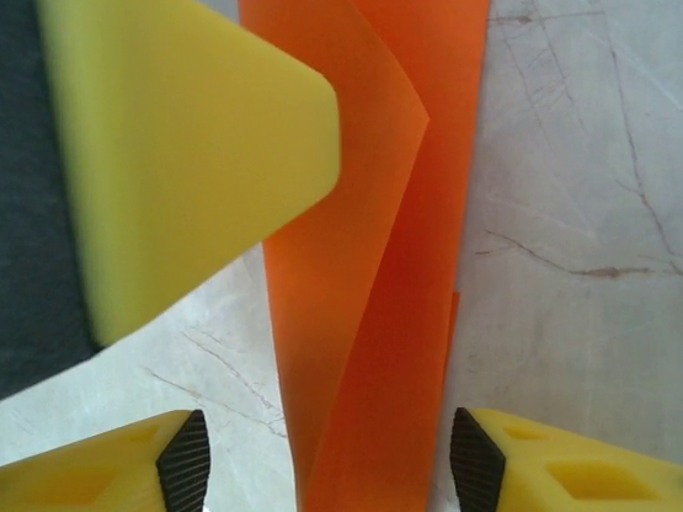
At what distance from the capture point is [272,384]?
0.132 metres

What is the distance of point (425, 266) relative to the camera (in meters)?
0.108

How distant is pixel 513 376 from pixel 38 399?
0.189m

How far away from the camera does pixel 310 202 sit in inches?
2.50

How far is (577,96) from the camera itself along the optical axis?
9.5cm

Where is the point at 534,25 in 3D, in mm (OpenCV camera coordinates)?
(39, -47, 99)

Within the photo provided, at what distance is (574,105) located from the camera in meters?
0.095

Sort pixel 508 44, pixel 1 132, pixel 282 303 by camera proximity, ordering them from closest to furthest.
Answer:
pixel 1 132 < pixel 508 44 < pixel 282 303

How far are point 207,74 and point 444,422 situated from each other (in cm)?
8.9

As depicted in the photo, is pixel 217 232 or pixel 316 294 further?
pixel 316 294

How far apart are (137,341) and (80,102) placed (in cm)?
13.9

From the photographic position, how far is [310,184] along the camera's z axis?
63mm

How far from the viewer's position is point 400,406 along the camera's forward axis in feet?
0.361

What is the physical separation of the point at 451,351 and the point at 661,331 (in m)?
0.039

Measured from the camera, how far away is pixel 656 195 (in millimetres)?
88

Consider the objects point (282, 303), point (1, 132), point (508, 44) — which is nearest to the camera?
point (1, 132)

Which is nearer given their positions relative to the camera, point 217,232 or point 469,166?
point 217,232

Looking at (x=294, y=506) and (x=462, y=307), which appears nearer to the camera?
(x=462, y=307)

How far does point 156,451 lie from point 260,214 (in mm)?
42

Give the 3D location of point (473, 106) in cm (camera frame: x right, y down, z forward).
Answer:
(2.8, -3.2, 10.4)

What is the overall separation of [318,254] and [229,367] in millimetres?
48

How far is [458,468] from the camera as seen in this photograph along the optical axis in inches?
3.56

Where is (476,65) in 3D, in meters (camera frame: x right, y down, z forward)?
(0.029, -0.041, 0.104)
